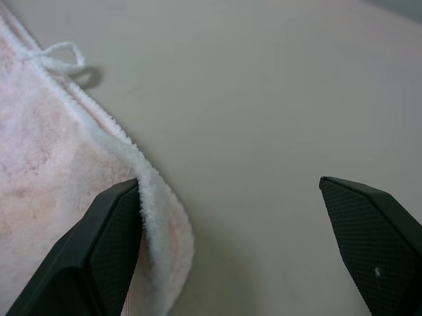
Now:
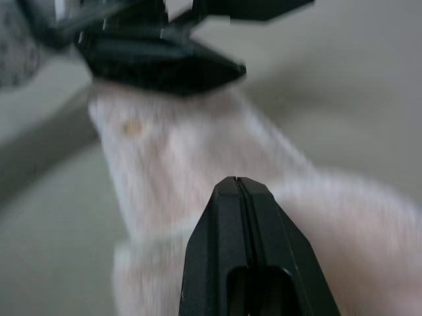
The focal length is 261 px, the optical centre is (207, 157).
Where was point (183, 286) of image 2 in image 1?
on the gripper
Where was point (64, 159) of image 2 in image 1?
out of view
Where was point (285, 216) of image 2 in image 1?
on the gripper
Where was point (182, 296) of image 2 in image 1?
on the gripper
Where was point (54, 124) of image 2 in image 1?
out of view
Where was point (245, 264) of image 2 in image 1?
on the gripper
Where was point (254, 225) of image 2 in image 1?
on the gripper
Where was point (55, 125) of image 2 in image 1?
out of view
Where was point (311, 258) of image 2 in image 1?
on the gripper
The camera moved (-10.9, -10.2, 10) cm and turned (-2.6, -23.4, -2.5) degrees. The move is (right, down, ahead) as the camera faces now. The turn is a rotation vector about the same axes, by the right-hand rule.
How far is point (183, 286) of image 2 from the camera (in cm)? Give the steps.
Same point in image 1: it moves with the camera, so can't triangulate
Estimated depth: about 5.7 cm
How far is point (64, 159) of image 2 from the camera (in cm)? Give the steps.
Same point in image 1: out of view, so can't triangulate
Estimated depth: about 19.7 cm
